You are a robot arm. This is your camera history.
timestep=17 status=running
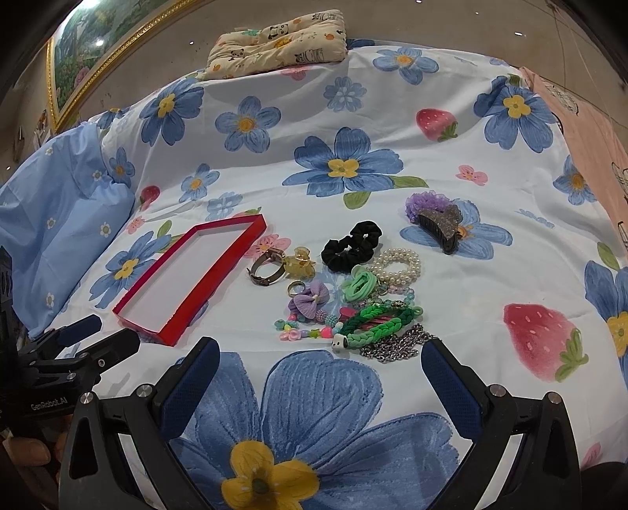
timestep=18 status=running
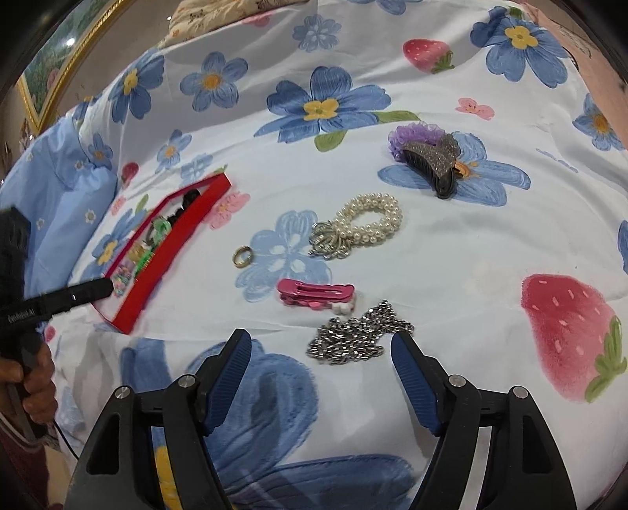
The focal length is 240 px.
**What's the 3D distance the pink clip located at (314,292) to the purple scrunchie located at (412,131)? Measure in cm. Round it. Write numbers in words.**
twenty-four centimetres

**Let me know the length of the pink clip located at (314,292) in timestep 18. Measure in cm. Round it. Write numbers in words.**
six centimetres

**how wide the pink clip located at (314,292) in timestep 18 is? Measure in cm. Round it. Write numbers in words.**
two centimetres

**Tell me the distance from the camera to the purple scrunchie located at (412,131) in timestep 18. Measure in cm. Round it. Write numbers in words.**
twenty-five centimetres

